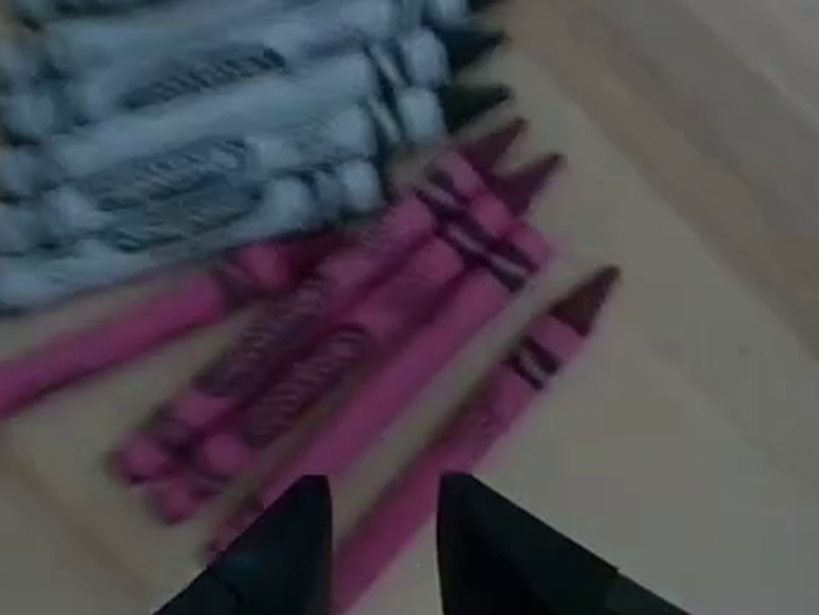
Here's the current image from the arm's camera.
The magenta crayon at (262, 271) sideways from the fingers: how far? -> Left: 1.9 cm.
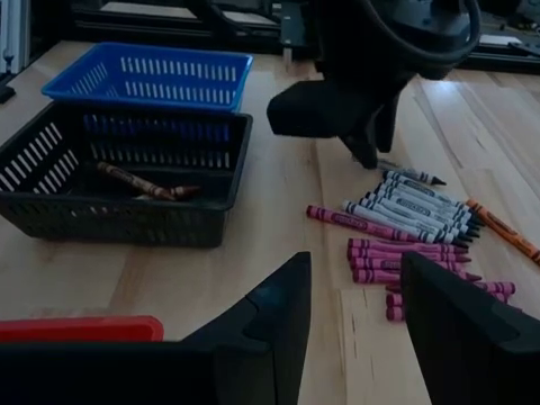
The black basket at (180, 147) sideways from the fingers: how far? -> Left: 12.7 cm.
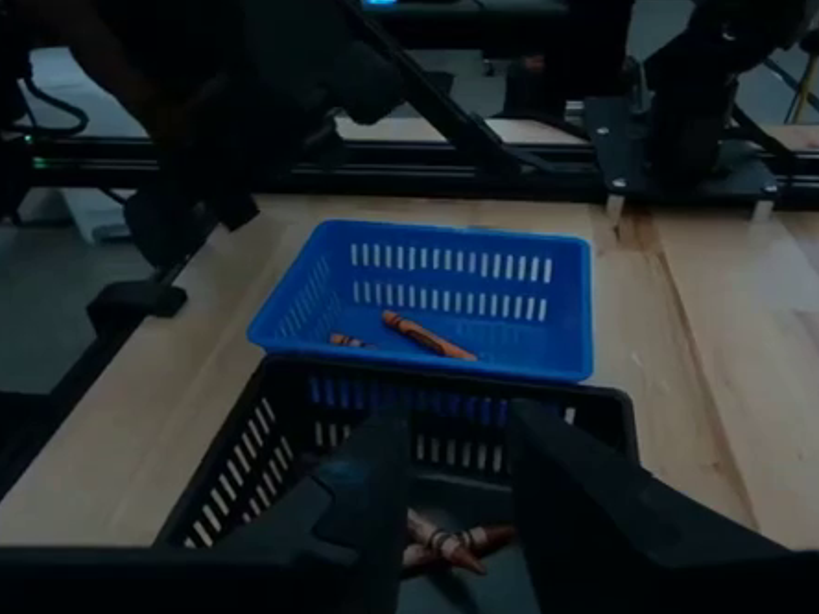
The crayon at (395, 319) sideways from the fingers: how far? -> Left: 1.3 cm.
